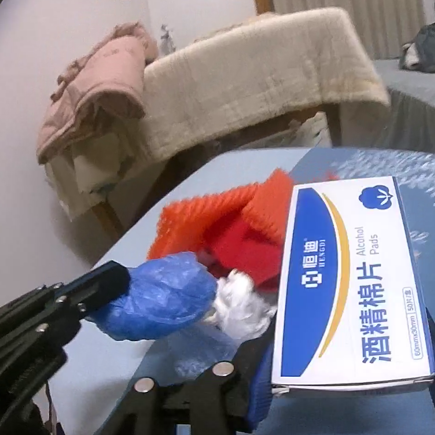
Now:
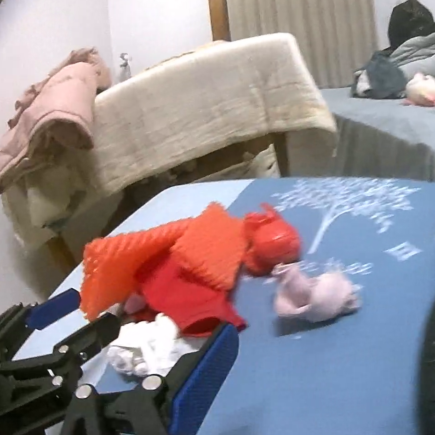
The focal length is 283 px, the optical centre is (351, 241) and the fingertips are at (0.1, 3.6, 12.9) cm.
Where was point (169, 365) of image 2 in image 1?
[242, 318]
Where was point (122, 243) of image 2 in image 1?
[198, 205]
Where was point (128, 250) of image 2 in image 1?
[204, 212]
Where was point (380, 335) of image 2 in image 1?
[434, 298]
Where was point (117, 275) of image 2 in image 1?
[190, 235]
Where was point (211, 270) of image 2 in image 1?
[280, 230]
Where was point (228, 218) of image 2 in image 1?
[293, 184]
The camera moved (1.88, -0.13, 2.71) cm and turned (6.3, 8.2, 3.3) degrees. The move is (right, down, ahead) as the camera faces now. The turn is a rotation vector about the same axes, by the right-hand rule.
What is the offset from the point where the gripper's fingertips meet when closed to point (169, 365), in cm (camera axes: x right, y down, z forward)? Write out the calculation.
Same point in image 1: (242, 318)
Lens distortion: too large to triangulate
Estimated depth ≈ 15.2 cm
Right of the camera ≈ -12.6 cm
Down from the camera ≈ 8.6 cm
From the fingertips = (right, down, depth) - fingertips = (-12.6, 8.6, 15.2) - (0.1, 3.6, 12.9) = (-12.7, 5.0, 2.3) cm
If I closed now, would that point be between the fingertips? no
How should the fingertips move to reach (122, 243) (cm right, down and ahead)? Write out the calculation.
Same point in image 1: (198, 205)
Lens distortion: too large to triangulate
Estimated depth ≈ 16.5 cm
Right of the camera ≈ -17.7 cm
Down from the camera ≈ 0.2 cm
From the fingertips = (right, down, depth) - fingertips = (-17.7, 0.2, 16.5) - (0.1, 3.6, 12.9) = (-17.8, -3.4, 3.6) cm
If I closed now, would that point be between the fingertips? no
